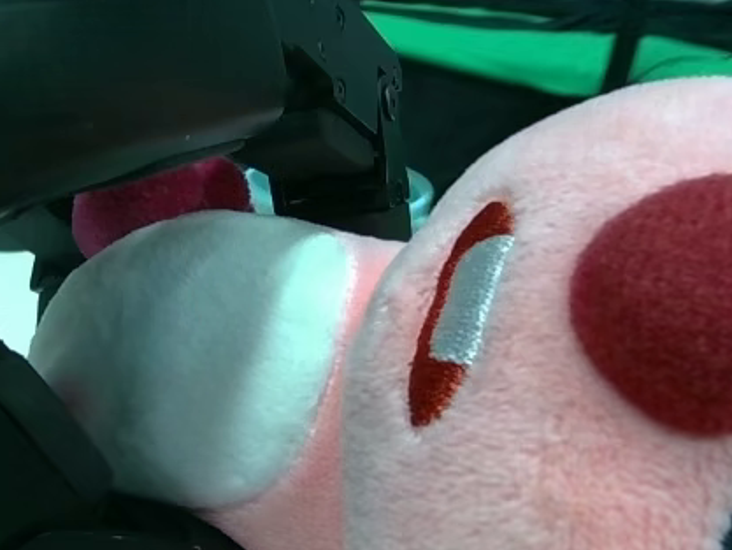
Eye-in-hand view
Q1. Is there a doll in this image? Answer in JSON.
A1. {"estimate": true}

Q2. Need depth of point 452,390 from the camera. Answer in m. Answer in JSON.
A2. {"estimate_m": 0.073}

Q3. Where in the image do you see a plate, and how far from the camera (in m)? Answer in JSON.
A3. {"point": null, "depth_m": null}

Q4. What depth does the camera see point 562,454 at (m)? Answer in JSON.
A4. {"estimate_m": 0.067}

